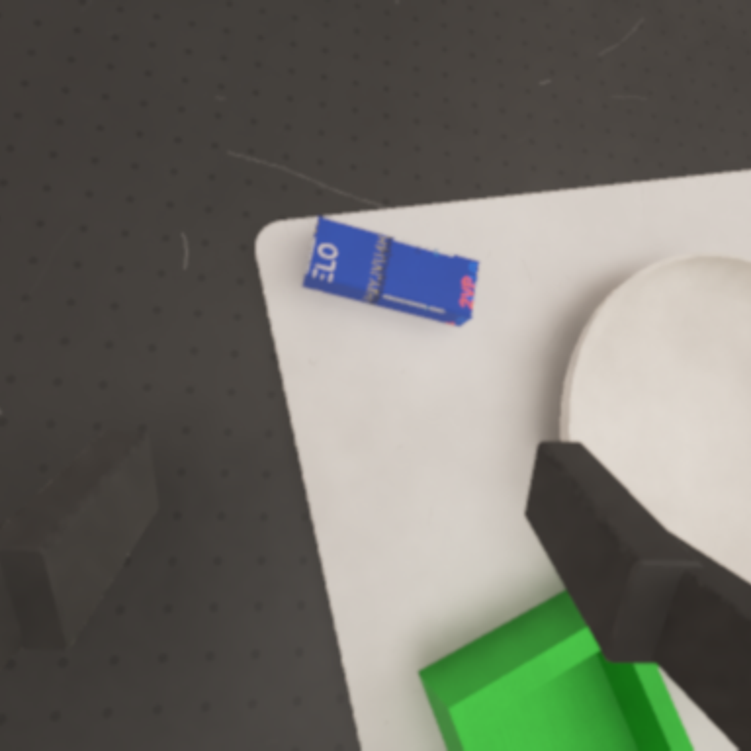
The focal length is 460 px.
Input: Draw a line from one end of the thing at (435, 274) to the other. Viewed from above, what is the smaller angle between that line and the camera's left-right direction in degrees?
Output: About 10°.
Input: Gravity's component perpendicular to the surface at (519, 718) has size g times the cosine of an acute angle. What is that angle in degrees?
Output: About 0°.
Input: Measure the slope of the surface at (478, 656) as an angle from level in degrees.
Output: About 90°.
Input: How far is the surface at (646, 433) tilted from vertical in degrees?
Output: About 90°.
